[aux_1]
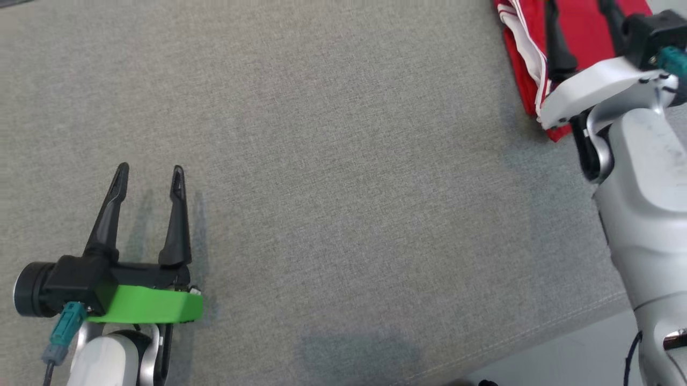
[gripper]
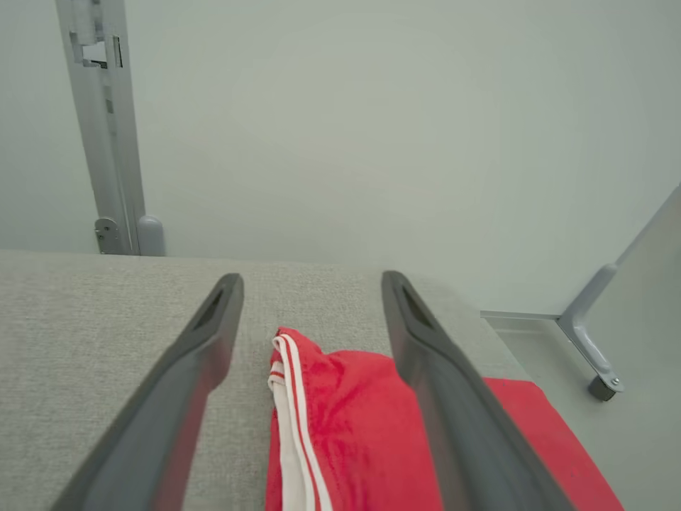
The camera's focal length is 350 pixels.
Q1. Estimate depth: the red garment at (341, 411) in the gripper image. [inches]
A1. 8 in

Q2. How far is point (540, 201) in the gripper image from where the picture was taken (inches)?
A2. 27 in

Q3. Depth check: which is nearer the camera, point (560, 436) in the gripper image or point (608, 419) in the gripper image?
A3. Point (560, 436) in the gripper image

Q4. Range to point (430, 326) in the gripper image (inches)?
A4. 4 in

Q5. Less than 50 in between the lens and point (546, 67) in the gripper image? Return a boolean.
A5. True

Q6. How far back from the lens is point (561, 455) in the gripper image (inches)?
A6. 9 in

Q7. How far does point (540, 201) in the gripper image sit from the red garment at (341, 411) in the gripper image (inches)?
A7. 26 in

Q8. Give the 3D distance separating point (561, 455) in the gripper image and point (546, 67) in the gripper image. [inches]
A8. 21 in

